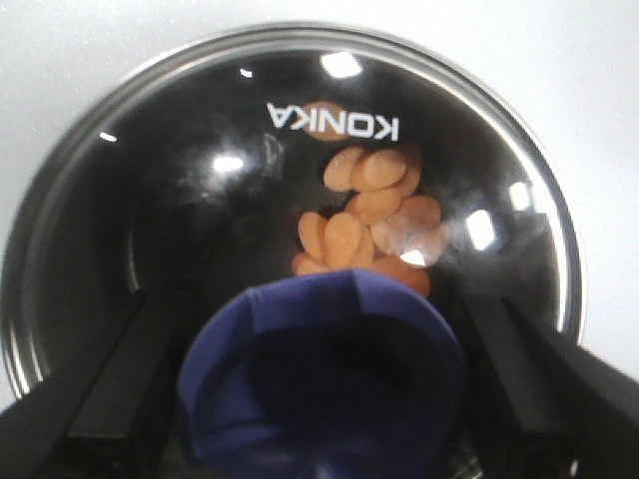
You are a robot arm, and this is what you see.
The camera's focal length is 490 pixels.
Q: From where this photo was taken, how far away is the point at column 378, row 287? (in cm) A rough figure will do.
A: Somewhere near 9 cm.
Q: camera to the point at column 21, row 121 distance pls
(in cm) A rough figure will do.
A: That's 21 cm.
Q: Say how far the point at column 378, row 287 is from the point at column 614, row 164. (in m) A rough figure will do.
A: Around 0.21 m, point to point.
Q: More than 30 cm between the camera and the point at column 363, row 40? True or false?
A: False
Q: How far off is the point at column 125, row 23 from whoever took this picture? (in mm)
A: Somewhere near 208 mm.
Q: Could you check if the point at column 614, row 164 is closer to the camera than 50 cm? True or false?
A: True
